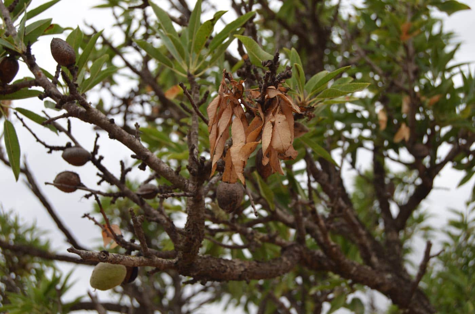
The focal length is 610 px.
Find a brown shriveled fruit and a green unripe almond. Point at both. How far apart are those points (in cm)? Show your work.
Brown shriveled fruit: at (229, 196), depth ~ 55.3 cm
Green unripe almond: at (107, 276), depth ~ 55.2 cm
Offset in the image plane ~ 13.1 cm
Depth offset = 55.3 - 55.2 = 0.1 cm
Straight-line distance = sqrt(offset in the image plane**2 + depth offset**2) = sqrt(13.1**2 + 0.1**2) = 13.1 cm
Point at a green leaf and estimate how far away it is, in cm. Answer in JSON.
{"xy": [12, 147], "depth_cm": 64.2}
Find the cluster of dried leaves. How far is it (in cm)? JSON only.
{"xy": [252, 130], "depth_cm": 49.9}
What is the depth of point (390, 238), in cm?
106.0
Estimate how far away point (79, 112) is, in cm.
56.8
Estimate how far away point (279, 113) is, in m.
0.493
